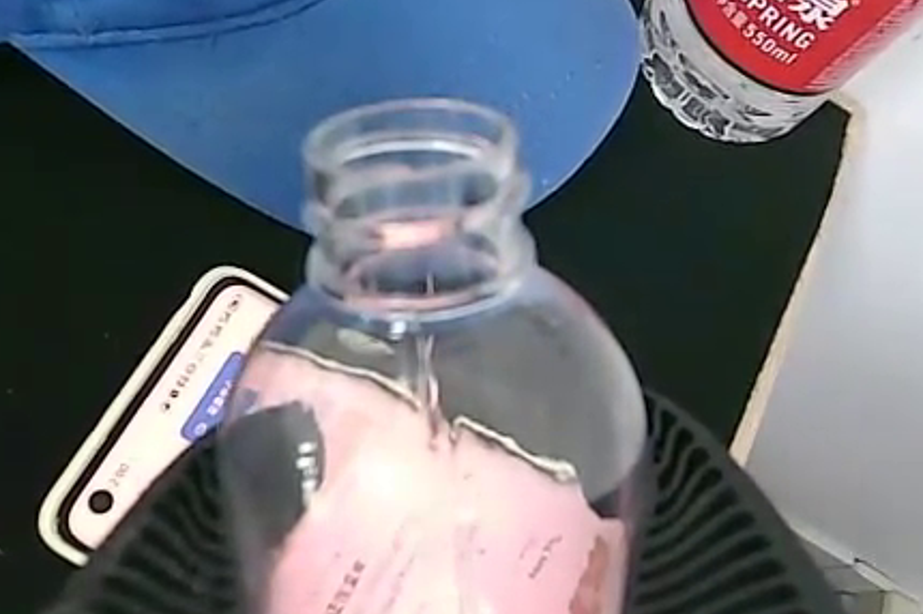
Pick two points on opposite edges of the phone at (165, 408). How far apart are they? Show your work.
Physical size ~ 7.4 cm
Endpoints: (60, 556), (258, 278)
Size in the image = sqrt((258 - 60)**2 + (556 - 278)**2) = 341 px
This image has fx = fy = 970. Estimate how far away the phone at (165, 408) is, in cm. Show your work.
Depth = focal length * physical size / size in the image = 970 * 7.4 / 341 = 21.0 cm
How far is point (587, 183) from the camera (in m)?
0.274
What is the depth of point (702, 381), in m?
0.268
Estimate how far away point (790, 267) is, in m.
0.290
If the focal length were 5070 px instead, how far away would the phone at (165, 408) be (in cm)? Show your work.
Depth = focal length * physical size / size in the image = 5070 * 7.4 / 341 = 110.0 cm
